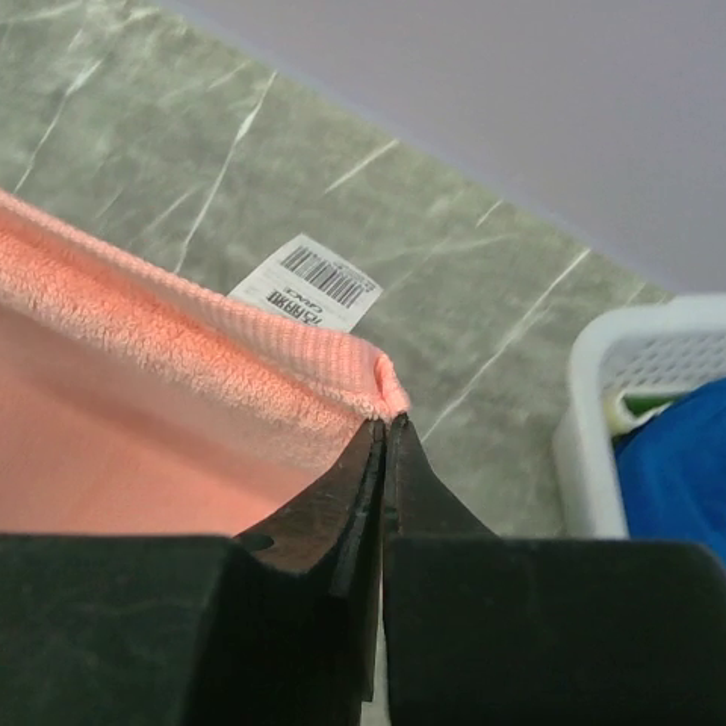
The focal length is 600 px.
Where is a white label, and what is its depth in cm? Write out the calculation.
Position in the image: (304, 283)
Edges: (262, 263), (363, 314)
Span in pixels = sqrt((363 - 262)^2 + (314 - 263)^2) = 113 px
Actual span: about 6.7 cm
Distance = focal length * actual span / span in pixels = 600 * 6.7 / 113 = 35.6 cm
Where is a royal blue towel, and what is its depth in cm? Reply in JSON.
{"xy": [725, 472], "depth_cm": 32.0}
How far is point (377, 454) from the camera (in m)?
0.12
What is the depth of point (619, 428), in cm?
32.4
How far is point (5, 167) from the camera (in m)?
0.33
